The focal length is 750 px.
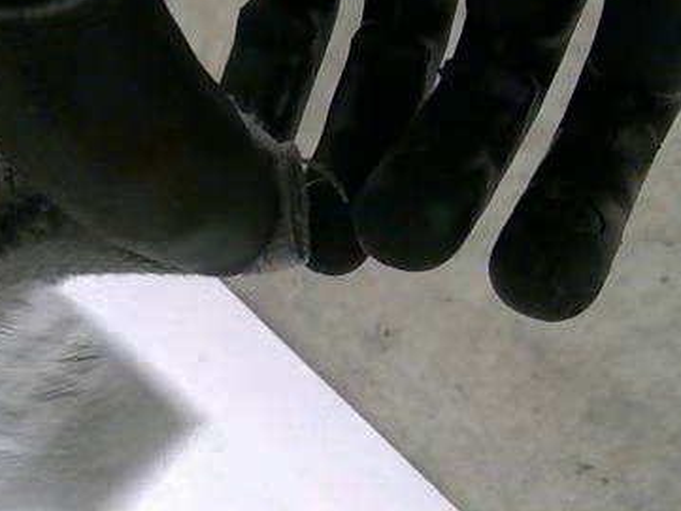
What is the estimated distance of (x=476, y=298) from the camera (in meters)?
0.635

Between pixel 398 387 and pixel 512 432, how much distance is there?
10.7 cm

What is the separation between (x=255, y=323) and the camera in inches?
28.39

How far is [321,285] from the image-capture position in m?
0.701

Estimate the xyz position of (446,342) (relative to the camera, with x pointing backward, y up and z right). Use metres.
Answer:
(-0.649, -0.076, 0.092)

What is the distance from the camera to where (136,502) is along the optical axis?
17.69 inches

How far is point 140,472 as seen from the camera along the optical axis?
47.1cm

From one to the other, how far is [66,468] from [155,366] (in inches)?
5.49

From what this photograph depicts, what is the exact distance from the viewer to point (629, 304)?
0.581m

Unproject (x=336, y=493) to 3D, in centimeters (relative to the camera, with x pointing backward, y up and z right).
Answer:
(-56.9, -18.6, -0.3)

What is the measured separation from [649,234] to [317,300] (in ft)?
0.961

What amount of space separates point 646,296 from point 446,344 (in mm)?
166

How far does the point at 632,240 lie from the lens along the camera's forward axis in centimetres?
57.7

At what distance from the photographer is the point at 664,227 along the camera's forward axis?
567 millimetres

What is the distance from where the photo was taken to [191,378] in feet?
1.930

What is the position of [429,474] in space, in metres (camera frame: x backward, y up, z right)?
(-0.661, -0.198, 0.080)

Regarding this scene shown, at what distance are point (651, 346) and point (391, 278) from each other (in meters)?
0.221

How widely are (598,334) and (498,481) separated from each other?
155 millimetres
